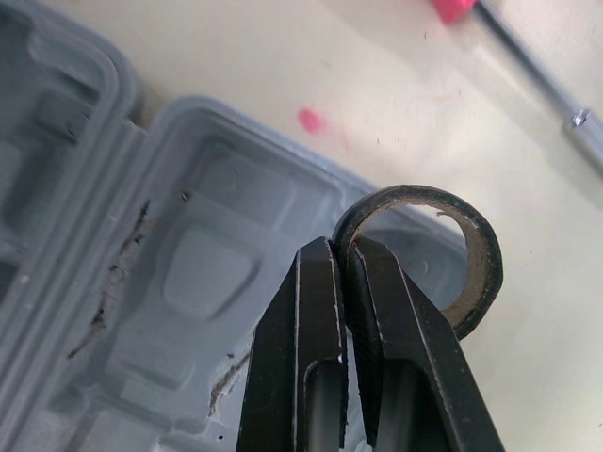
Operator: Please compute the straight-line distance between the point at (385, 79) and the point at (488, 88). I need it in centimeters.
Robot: Somewhere around 3.8 cm.
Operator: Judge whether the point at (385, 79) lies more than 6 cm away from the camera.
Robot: Yes.
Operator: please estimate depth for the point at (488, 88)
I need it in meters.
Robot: 0.135 m or so.
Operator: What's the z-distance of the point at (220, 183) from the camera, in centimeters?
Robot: The camera is 13.0 cm from the point at (220, 183).
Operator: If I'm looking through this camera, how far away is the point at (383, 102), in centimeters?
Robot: I'd estimate 13.5 cm.
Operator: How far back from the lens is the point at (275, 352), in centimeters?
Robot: About 6.1 cm from the camera.
